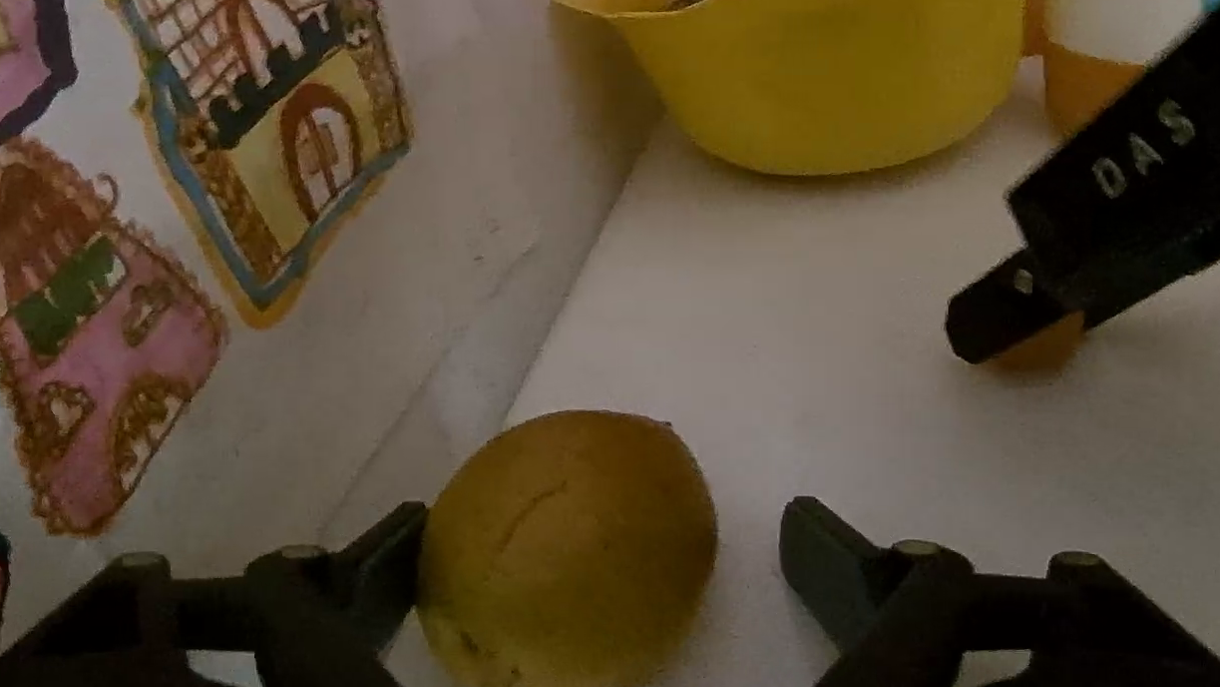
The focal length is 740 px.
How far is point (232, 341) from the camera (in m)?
0.118
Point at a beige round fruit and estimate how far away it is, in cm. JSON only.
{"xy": [571, 547], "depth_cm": 12.1}
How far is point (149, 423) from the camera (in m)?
0.098
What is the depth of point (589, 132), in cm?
30.8
